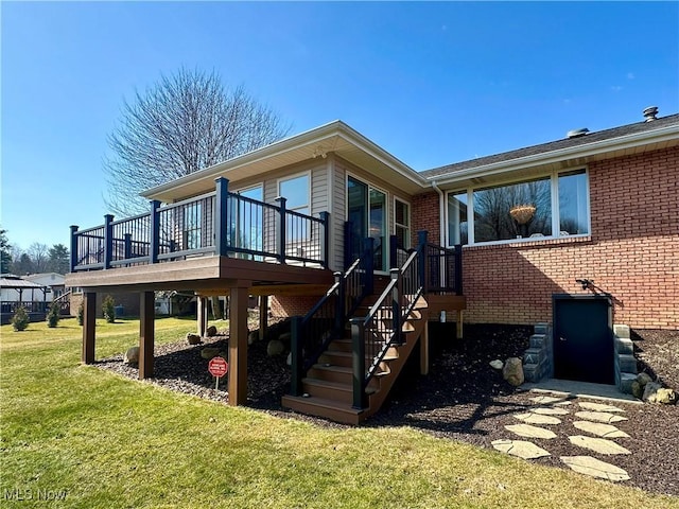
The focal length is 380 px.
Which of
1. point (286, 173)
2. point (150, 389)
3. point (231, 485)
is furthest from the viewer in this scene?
point (286, 173)

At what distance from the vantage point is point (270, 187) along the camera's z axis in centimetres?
839

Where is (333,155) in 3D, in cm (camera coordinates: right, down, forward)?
(-11, -188, 713)

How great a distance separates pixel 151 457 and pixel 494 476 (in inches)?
127

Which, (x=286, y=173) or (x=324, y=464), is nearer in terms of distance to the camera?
(x=324, y=464)

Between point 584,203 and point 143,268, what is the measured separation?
334 inches

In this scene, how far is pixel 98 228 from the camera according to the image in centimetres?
849

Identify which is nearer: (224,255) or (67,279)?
(224,255)

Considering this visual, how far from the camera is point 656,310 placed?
6.51m

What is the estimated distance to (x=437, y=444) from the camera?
378cm

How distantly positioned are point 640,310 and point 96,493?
8.19m

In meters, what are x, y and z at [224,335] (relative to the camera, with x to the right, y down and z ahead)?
(-3.33, 2.35, 10.86)

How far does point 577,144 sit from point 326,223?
5.43 metres

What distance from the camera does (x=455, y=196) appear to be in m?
9.07

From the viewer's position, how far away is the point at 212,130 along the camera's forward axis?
59.5ft

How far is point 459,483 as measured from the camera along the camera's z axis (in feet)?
9.89

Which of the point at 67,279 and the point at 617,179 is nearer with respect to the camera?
the point at 617,179

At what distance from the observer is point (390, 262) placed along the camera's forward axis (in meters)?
7.28

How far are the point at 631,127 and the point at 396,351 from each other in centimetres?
771

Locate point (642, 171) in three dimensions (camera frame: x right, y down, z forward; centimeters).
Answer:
(553, -152, 685)

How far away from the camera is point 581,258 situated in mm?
7238

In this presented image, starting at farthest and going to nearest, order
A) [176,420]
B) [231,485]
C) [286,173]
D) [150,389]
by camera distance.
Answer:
[286,173], [150,389], [176,420], [231,485]

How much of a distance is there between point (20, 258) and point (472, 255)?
69.7m
